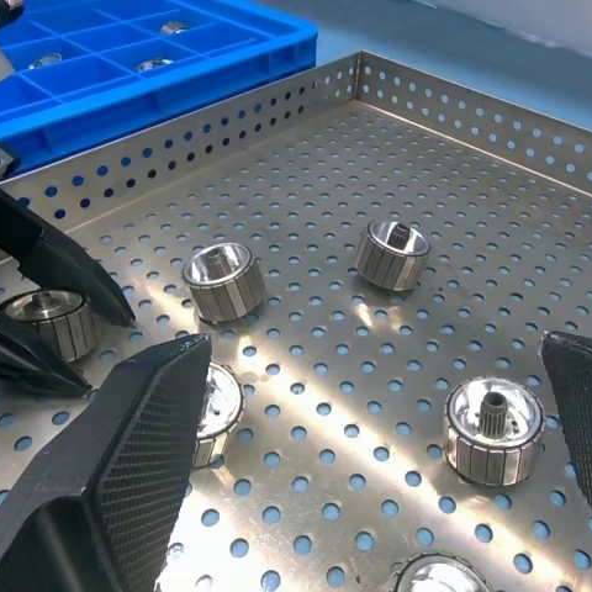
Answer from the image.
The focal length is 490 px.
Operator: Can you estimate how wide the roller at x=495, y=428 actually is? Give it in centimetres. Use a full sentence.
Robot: In reality, the roller at x=495, y=428 is 3.9 cm wide.
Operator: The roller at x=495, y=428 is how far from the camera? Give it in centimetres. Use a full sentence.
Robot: The z-distance from the camera to the roller at x=495, y=428 is 19.1 cm.
